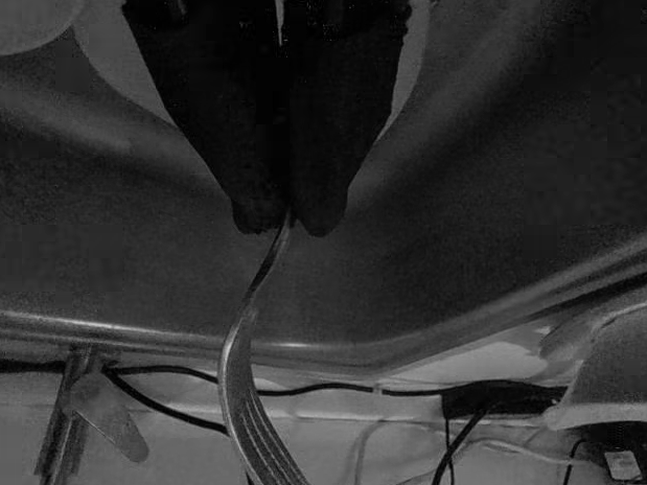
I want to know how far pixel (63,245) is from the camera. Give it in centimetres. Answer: 29.6
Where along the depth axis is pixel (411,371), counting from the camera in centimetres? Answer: 41.4
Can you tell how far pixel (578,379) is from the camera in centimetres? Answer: 25.6
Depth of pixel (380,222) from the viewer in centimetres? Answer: 37.8
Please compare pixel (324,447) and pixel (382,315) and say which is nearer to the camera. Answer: pixel (382,315)
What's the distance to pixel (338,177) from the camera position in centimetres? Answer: 7.4
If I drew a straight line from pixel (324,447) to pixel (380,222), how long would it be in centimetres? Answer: 23.9
